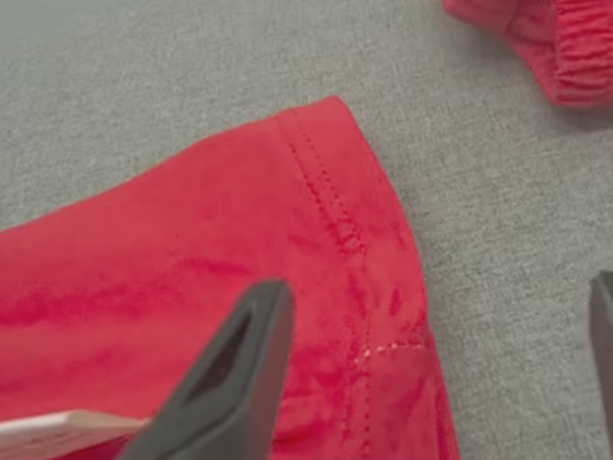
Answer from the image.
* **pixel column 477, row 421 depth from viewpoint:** 14.0 cm
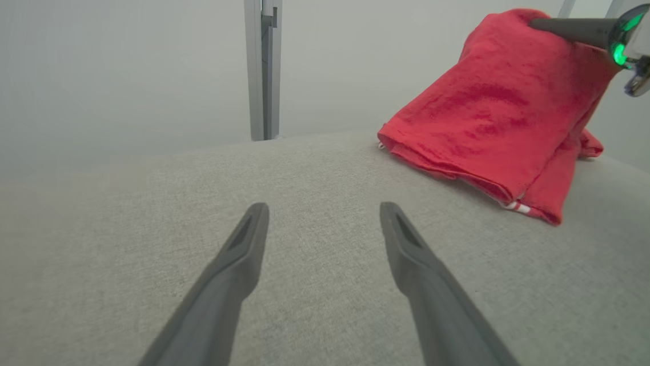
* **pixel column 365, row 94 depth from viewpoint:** 70.2 cm
